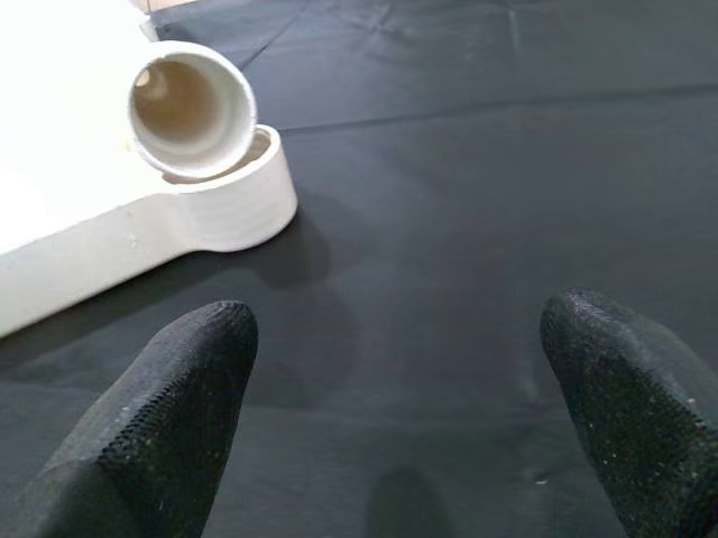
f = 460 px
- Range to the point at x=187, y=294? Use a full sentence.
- The camera sees the point at x=187, y=294 at a depth of 211 mm.
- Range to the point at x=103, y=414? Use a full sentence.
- The camera sees the point at x=103, y=414 at a depth of 61 mm.
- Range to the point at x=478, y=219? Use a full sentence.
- The camera sees the point at x=478, y=219 at a depth of 216 mm.
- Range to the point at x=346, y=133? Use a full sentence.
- The camera sees the point at x=346, y=133 at a depth of 312 mm.
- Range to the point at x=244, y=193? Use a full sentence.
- The camera sees the point at x=244, y=193 at a depth of 196 mm.
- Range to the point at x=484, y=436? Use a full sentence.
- The camera sees the point at x=484, y=436 at a depth of 137 mm.
